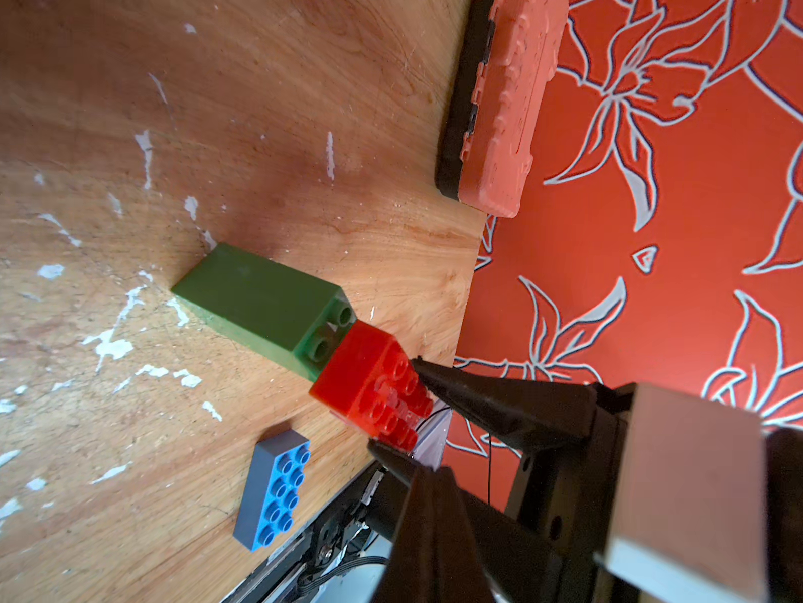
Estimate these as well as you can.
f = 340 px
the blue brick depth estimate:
22.2 centimeters.
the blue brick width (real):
3.6 centimeters.
